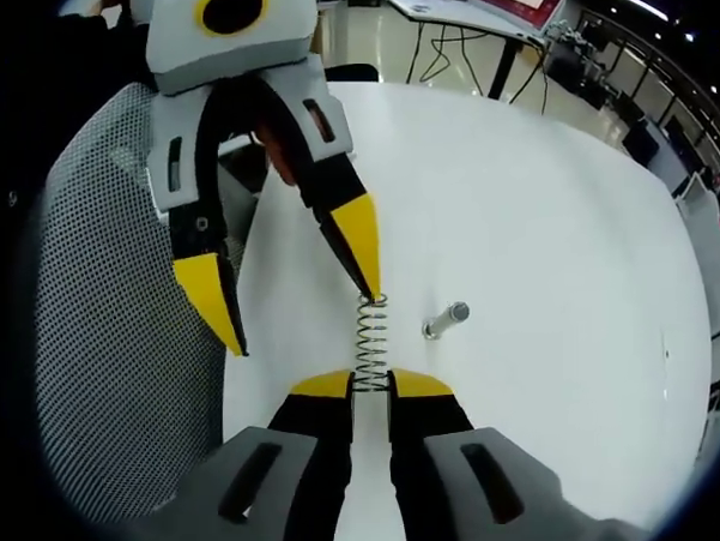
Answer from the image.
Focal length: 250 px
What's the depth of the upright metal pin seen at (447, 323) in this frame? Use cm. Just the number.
14.2
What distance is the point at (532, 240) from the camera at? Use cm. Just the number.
22.3
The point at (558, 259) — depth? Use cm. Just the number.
21.5
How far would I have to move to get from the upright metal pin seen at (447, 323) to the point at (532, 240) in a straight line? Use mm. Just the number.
166
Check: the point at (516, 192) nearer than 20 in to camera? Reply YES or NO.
YES
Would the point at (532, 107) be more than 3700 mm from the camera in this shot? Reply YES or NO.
NO
